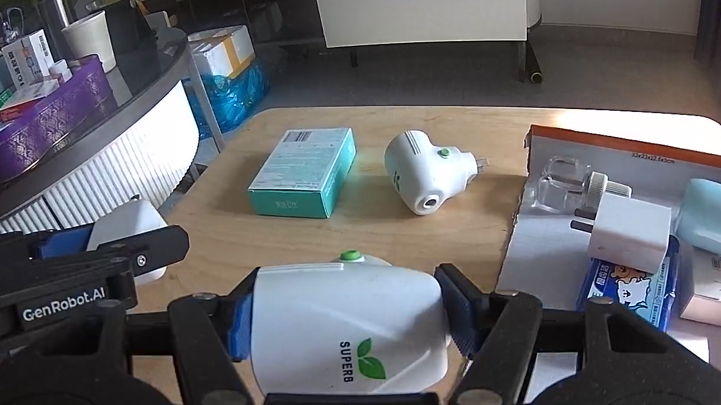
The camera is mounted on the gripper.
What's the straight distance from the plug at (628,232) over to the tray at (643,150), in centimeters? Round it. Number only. 12
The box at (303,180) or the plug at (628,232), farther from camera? box
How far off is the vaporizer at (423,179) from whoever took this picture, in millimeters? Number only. 325
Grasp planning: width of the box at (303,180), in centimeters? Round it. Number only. 8
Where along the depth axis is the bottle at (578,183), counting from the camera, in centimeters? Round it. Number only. 30
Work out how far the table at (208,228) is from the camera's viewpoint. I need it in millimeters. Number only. 381
